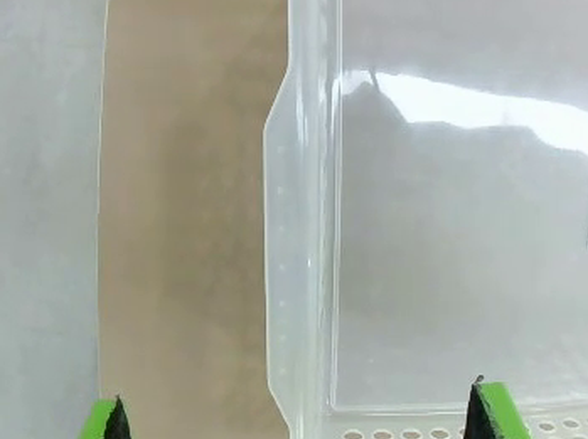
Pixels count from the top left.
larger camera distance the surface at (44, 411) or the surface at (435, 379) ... The surface at (44, 411)
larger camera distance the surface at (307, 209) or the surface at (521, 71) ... The surface at (521, 71)
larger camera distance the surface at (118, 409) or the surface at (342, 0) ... The surface at (342, 0)
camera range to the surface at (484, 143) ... 218 mm
